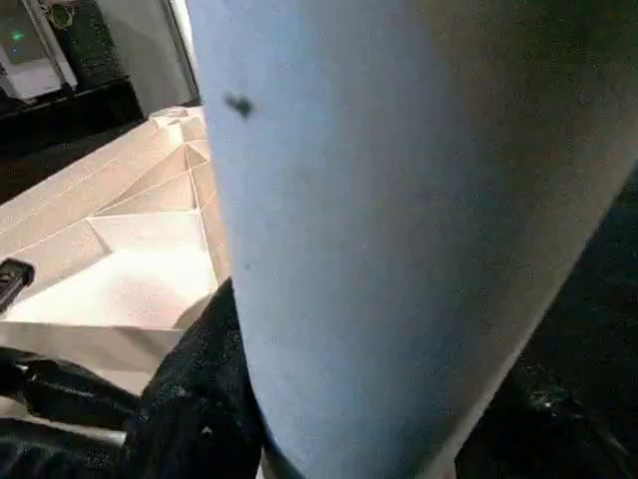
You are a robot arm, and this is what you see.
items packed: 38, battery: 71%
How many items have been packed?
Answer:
38 items
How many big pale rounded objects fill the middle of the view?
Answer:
There is one.
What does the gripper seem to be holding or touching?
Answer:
It seems to be holding a large, smooth, pale object with rounded sides.
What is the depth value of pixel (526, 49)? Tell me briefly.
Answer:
About 3.5 centimeters.
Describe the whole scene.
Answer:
A large, smooth, pale object with a small dark mark on it fills much of the view, very close to the camera. Black gripper parts are at the bottom, and a pale tray with raised dividers is on the left. The background is mostly dark, with a small green light at the upper left.
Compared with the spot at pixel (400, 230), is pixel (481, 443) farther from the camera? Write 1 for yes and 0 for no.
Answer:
1
